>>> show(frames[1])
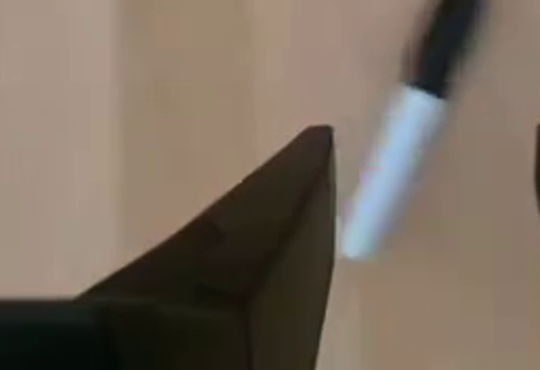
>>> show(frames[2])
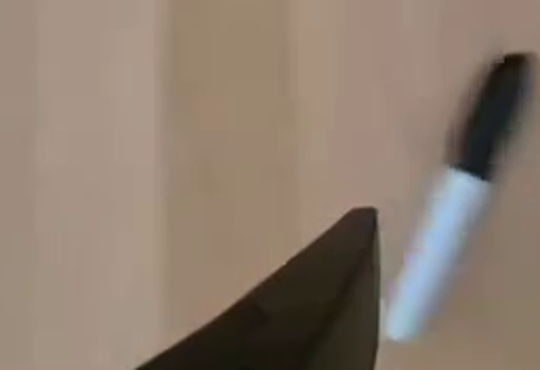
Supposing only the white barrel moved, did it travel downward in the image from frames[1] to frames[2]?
yes
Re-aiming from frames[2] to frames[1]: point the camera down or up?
down
